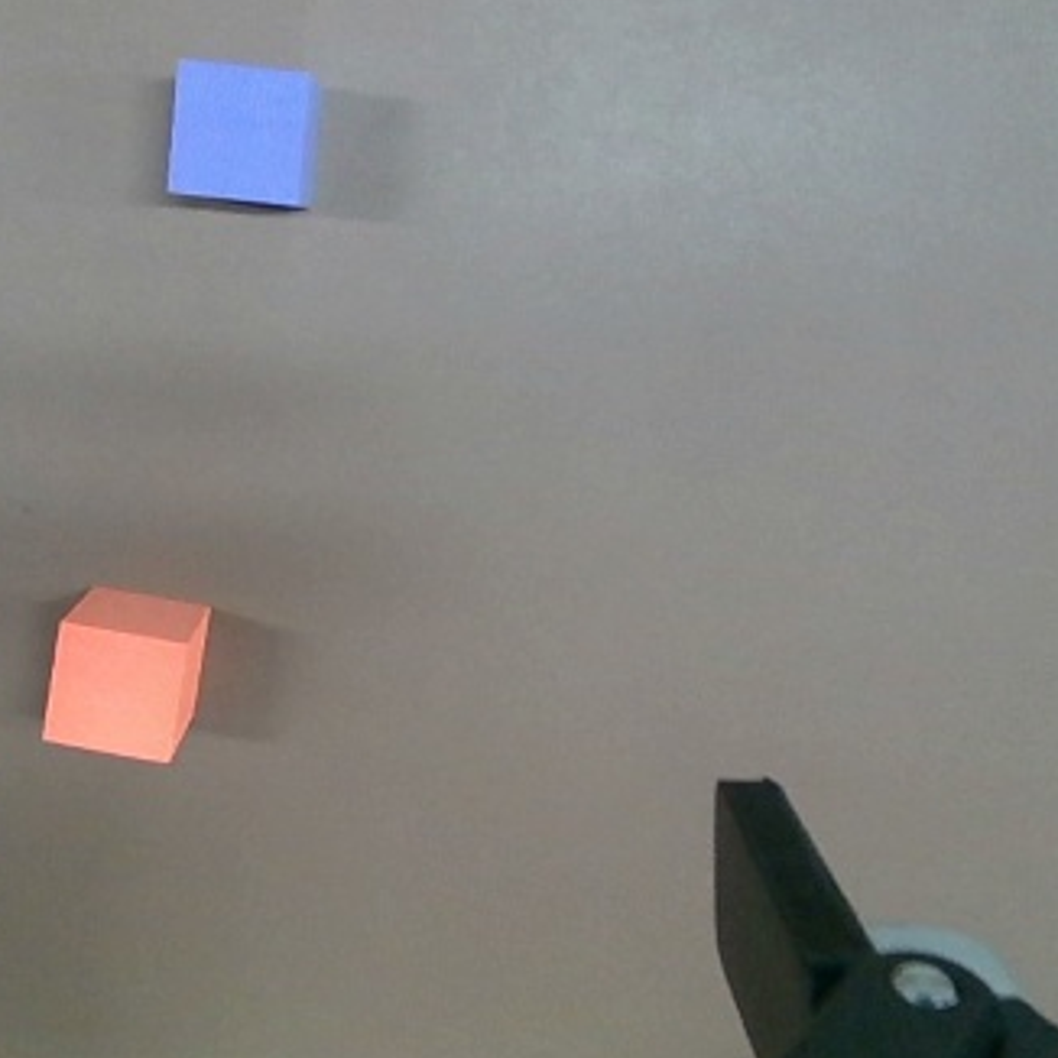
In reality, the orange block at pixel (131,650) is 3 in wide.
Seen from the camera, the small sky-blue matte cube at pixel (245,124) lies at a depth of 22 in.
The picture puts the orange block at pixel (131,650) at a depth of 23 in.
